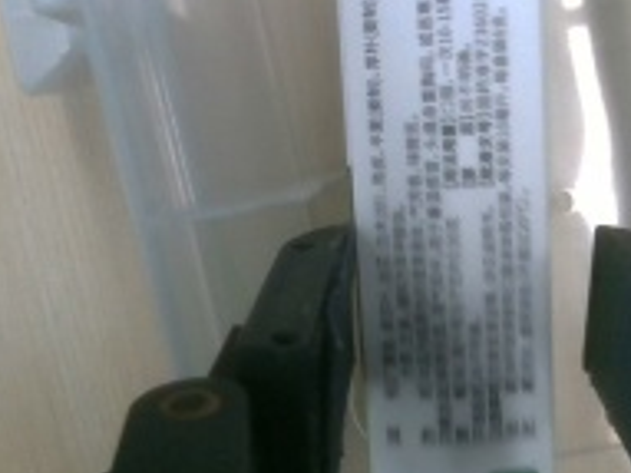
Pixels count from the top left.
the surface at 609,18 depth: 7.1 inches
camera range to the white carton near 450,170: 3.8 inches
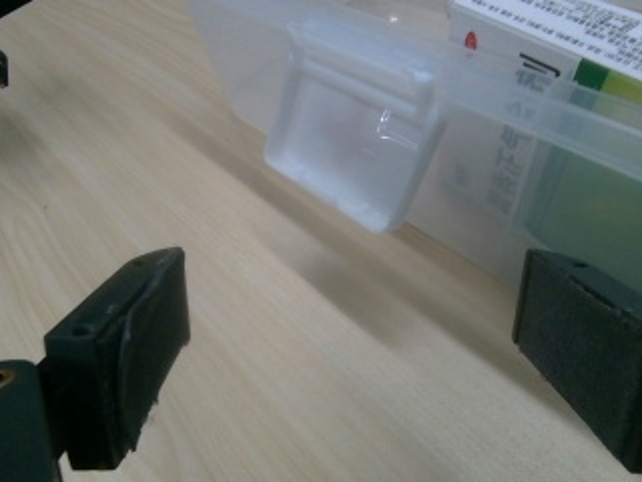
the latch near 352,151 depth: 6.2 inches
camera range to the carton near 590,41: 5.0 inches
